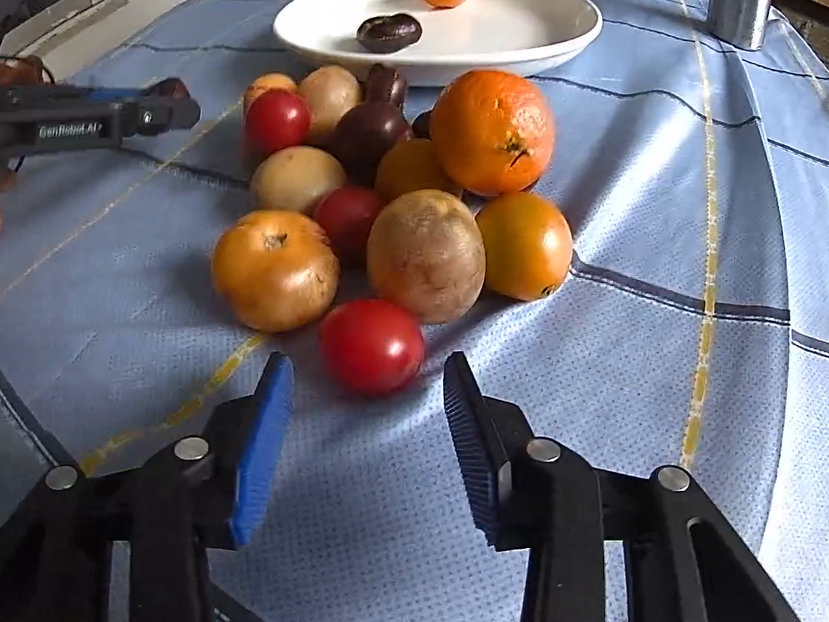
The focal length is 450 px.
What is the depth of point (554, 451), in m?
0.073
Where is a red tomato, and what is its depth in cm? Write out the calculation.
Pixel: (371, 346)
Endpoints: (322, 356), (423, 338)
Span in the image = sqrt((423 - 322)^2 + (356 - 338)^2) = 103 px
Physical span ≈ 3.0 cm
Depth = focal length * physical span / span in the image = 450 * 3.0 / 103 = 13.1 cm
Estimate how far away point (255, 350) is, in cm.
15.5
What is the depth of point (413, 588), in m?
0.095
